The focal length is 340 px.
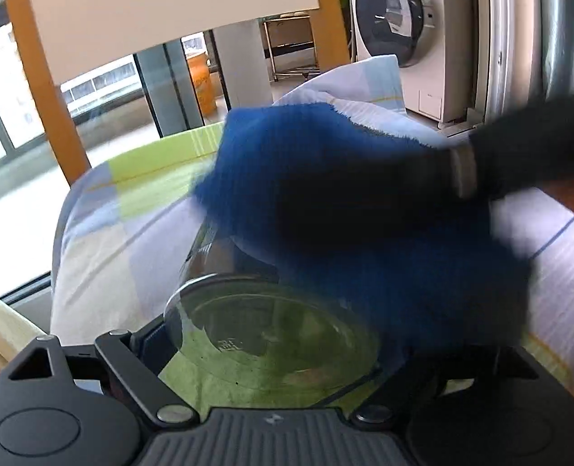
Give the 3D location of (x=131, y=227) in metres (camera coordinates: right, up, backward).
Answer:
(-0.143, 0.005, -0.289)

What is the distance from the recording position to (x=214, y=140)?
0.40m

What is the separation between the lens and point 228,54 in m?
0.63

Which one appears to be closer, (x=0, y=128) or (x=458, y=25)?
(x=458, y=25)

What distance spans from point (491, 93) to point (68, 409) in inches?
57.97

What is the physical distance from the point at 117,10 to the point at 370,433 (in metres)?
0.45

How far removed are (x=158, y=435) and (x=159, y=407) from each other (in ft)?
0.03

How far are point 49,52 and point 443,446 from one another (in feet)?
1.52

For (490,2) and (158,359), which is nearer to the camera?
(158,359)

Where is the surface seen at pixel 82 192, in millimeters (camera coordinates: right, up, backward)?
(-243, 50, -349)

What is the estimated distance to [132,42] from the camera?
32.9cm

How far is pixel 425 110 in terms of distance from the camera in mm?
1331

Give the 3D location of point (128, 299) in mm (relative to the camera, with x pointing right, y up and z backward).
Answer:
(-113, -48, -221)

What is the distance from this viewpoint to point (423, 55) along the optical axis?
1186mm

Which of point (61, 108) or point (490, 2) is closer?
point (61, 108)

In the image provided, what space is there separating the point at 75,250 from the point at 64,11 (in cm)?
28.5

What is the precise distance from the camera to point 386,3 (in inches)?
44.51

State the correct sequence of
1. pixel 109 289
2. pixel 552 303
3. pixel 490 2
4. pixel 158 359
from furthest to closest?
pixel 490 2, pixel 109 289, pixel 552 303, pixel 158 359

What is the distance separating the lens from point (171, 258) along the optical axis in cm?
24.9

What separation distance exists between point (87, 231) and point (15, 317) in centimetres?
28.2

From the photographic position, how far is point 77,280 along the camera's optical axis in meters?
0.25

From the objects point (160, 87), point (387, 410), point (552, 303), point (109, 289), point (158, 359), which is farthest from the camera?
point (160, 87)

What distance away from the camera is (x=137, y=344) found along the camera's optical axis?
102 mm
